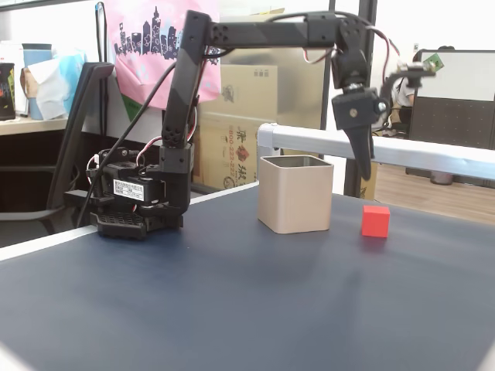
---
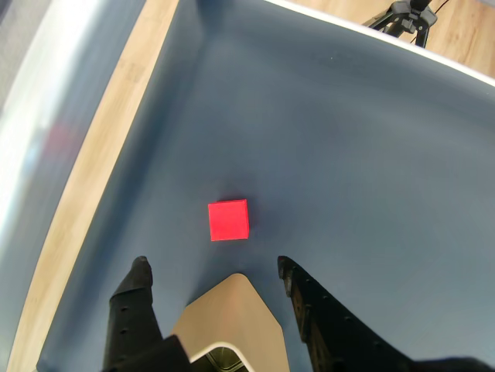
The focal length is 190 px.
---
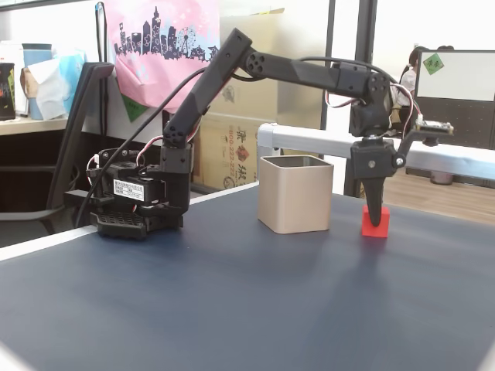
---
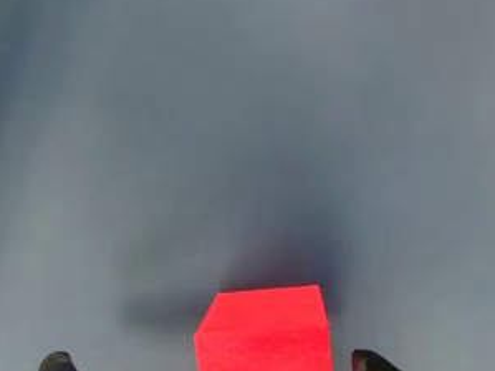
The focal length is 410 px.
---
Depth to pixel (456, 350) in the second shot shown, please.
Approx. 0.186 m
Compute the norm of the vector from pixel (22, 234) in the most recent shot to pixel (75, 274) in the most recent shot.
Approx. 0.021 m
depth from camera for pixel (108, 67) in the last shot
Approx. 0.131 m
